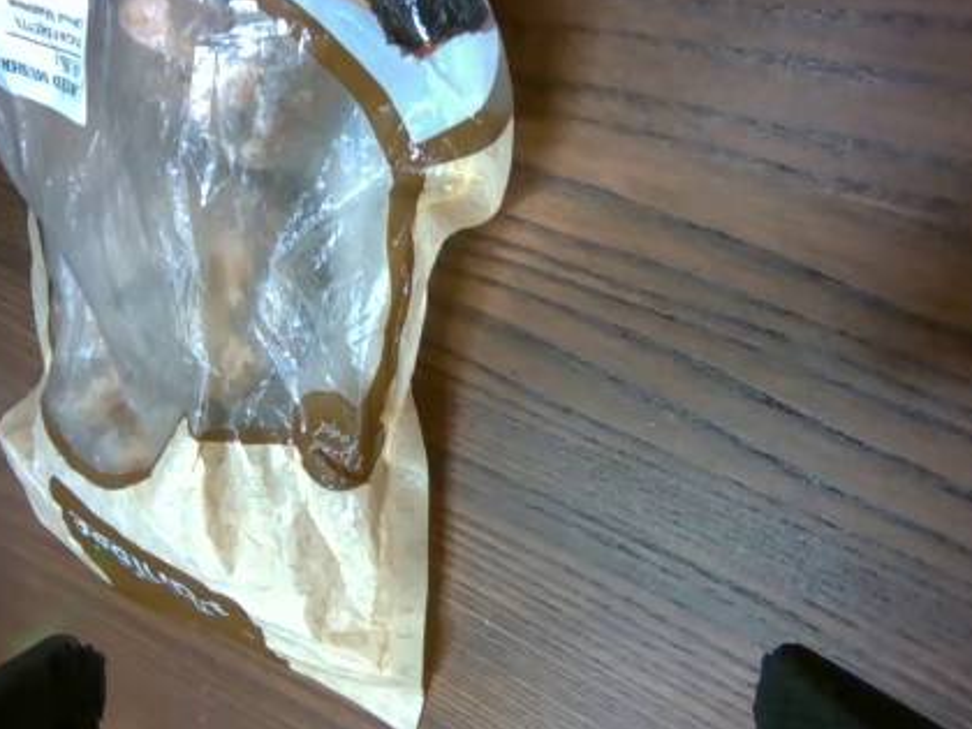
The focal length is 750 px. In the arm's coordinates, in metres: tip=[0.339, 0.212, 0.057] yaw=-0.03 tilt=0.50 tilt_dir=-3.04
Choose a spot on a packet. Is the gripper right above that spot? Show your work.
Packet: at (253, 137)
Going straight down, the gripper lands at: (606, 445)
Error right in the image ≈ -0.061 m
Error up in the image ≈ 0.055 m
Image right, in the arm's axes = (cos(yaw), sin(yaw)) = (cos(-0.03), sin(-0.03)) = (1.000, -0.030)
Image up, in the arm's axes = (-sin(yaw), cos(yaw)) = (0.030, 1.000)
Move = error right * image right + error up * image up = -0.061 * (1.000, -0.030) + 0.055 * (0.030, 1.000) = (-0.059, 0.057) m
New position = tip + move = (0.339, 0.212) + (-0.059, 0.057) = (0.280, 0.269) m
Length of the move = sqrt((-0.059)^2 + 0.057^2) = 0.082 m
Lined up (within 0.02 m)? 0.082 >= 0.02, so no
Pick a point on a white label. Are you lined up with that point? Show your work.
White label: at (17, 28)
Going straight down, the gripper lands at: (606, 445)
Error right in the image ≈ -0.115 m
Error up in the image ≈ 0.072 m
Image right, in the arm's axes = (cos(yaw), sin(yaw)) = (cos(-0.03), sin(-0.03)) = (1.000, -0.030)
Image up, in the arm's axes = (-sin(yaw), cos(yaw)) = (0.030, 1.000)
Move = error right * image right + error up * image up = -0.115 * (1.000, -0.030) + 0.072 * (0.030, 1.000) = (-0.113, 0.075) m
New position = tip + move = (0.339, 0.212) + (-0.113, 0.075) = (0.226, 0.287) m
Length of the move = sqrt((-0.113)^2 + 0.075^2) = 0.136 m
Lined up (within 0.02 m)? 0.136 >= 0.02, so no
